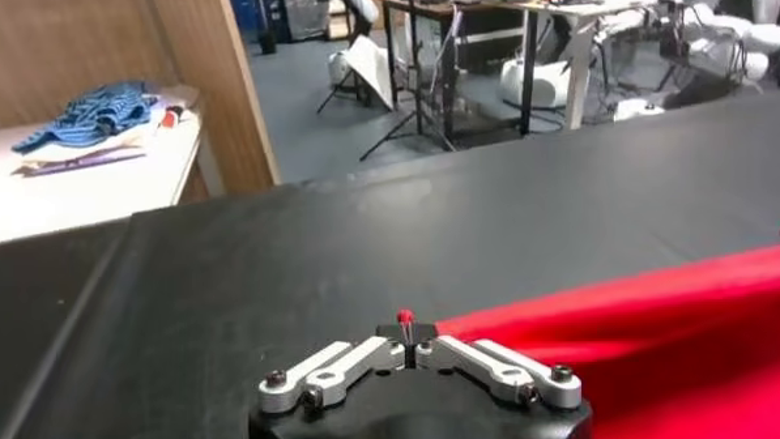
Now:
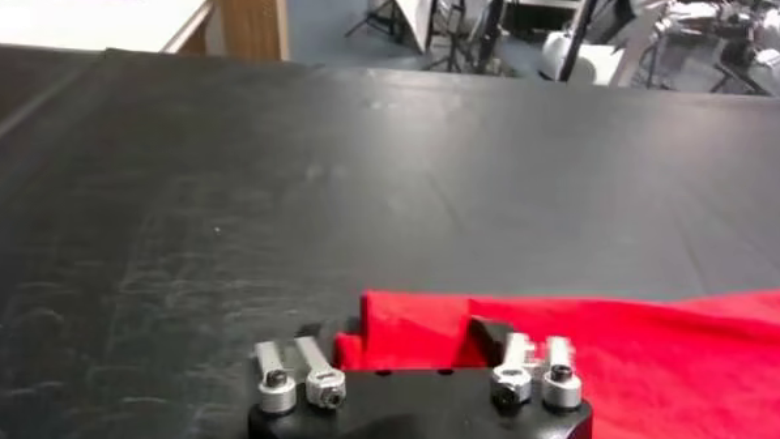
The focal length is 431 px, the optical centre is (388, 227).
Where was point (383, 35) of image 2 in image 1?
[351, 103]
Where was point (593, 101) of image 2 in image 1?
[540, 153]
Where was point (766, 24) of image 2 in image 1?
[686, 22]
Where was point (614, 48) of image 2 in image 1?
[563, 67]
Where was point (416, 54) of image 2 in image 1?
[385, 112]
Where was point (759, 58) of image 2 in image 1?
[694, 47]
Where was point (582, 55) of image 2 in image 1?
[537, 77]
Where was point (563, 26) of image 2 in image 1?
[515, 52]
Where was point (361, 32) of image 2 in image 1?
[330, 104]
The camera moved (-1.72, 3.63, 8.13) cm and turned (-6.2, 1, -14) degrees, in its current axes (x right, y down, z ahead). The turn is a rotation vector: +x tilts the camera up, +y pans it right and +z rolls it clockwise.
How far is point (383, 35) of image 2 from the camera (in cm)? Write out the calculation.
Match in image 1: (351, 103)
Lens distortion: small
With the camera's turn undone = (351, 103) rotated by (6.2, -1, 14) degrees = (380, 44)
Shift in y = 44 - 35 = 9 px, too small to triangulate
Estimated depth: about 315.5 cm
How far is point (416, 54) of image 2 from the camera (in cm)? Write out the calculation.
Match in image 1: (385, 112)
Lens distortion: small
With the camera's turn undone = (385, 112) rotated by (6.2, -1, 14) degrees = (412, 63)
Shift in y = 63 - 54 = 9 px, too small to triangulate
Estimated depth: about 292.4 cm
